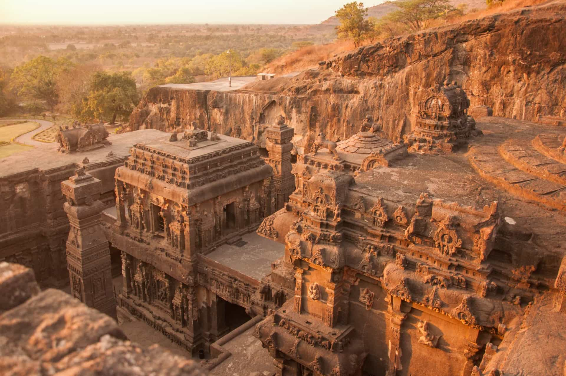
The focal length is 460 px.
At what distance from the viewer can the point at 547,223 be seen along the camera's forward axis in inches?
372

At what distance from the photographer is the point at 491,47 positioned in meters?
27.7

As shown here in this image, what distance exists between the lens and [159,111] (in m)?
40.5

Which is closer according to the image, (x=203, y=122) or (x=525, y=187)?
(x=525, y=187)

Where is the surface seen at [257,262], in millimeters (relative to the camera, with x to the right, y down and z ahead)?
(-974, 2794, 17188)

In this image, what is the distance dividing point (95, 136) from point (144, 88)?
155 feet

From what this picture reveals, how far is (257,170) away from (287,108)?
15900mm

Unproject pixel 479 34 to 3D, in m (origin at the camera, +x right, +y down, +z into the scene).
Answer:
(12.16, -9.49, 28.17)

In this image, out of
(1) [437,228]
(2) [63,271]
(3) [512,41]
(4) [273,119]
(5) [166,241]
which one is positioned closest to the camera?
(1) [437,228]

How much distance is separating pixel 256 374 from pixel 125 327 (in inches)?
334

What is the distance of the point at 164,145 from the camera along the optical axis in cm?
1845

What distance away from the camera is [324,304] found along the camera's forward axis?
1112 centimetres

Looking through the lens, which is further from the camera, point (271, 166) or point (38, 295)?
point (271, 166)

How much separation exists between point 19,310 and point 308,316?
29.5ft

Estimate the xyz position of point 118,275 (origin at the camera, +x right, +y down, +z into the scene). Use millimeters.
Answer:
(-8403, 4476, 23188)

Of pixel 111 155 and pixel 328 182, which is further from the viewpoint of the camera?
pixel 111 155

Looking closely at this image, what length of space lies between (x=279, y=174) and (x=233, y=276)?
6.93 metres

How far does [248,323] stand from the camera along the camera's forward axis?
51.0ft

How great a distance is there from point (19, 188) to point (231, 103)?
63.6ft

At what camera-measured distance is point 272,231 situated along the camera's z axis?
13711 millimetres

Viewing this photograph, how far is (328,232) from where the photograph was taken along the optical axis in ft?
35.3

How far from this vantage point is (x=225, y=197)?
60.7 feet

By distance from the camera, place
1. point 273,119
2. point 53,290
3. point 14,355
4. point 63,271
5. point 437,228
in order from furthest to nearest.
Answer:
point 273,119, point 63,271, point 437,228, point 53,290, point 14,355
